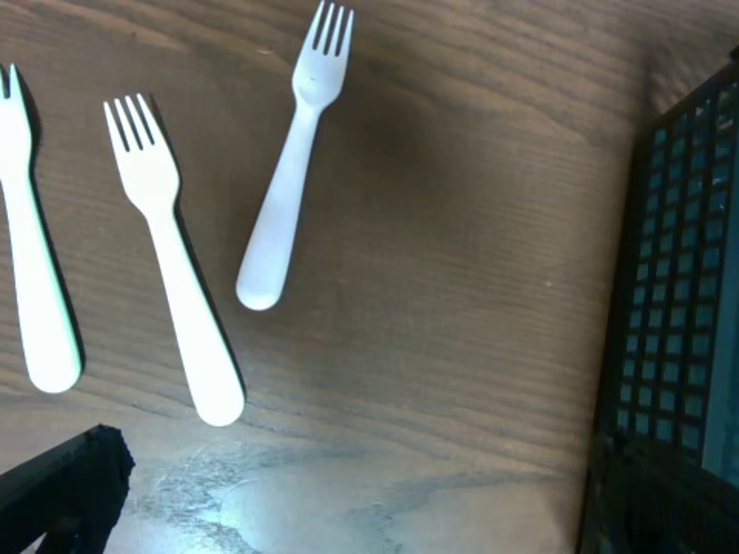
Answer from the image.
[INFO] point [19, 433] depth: 22.3cm
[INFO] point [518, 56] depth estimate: 28.2cm
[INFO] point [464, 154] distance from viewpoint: 27.1cm
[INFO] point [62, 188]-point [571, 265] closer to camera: point [62, 188]
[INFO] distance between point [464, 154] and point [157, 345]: 18.5cm
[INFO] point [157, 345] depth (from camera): 23.6cm
